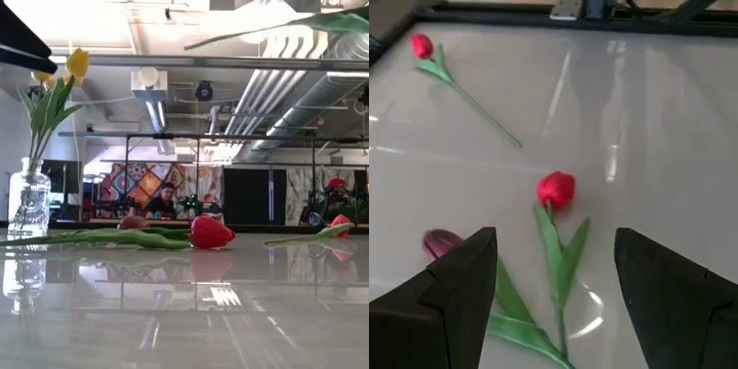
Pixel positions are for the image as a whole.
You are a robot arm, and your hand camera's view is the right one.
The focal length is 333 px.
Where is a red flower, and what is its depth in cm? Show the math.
Location: (556, 190)
Edge pixels: (542, 204), (571, 175)
Size in pixels = √((571 - 542)² + (204 - 175)²) = 41 px
True size ≈ 4.3 cm
Depth = focal length × true size / size in pixels = 333 × 4.3 / 41 = 34.9 cm
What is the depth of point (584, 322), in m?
0.274
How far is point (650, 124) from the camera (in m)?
0.431
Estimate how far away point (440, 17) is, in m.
0.669
